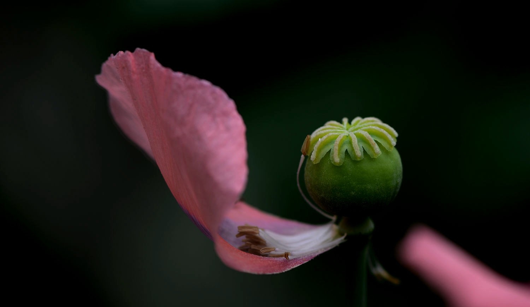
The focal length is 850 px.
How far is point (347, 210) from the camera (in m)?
0.156
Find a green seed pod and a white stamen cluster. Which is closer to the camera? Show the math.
Green seed pod: pixel (353, 169), depth: about 15.4 cm
White stamen cluster: pixel (289, 241), depth: about 18.1 cm
Comparison: 15.4 < 18.1
Answer: green seed pod
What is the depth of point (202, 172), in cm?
13.8
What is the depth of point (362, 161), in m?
0.155
